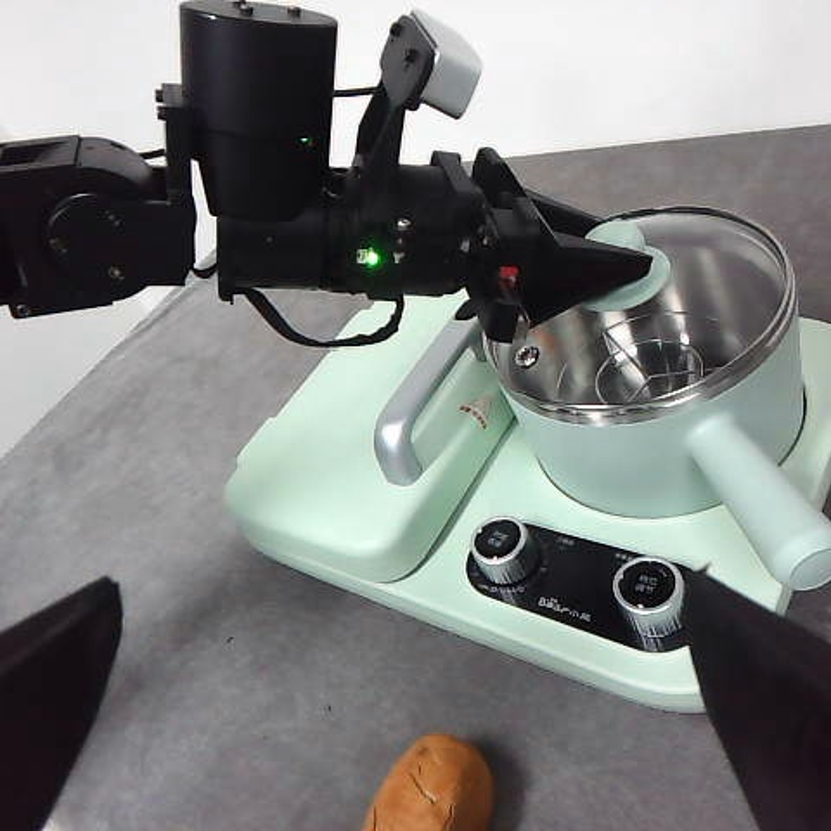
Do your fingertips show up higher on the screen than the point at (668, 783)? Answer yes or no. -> yes
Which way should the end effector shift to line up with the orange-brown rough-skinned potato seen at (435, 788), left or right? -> right
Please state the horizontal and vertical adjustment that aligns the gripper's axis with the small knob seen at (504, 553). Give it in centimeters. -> right: 5.5 cm; down: 15.2 cm
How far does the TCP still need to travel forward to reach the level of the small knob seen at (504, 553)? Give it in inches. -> around 10.3 in
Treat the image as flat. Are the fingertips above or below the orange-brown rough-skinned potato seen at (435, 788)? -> above
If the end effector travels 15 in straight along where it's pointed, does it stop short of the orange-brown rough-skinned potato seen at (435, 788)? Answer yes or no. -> no
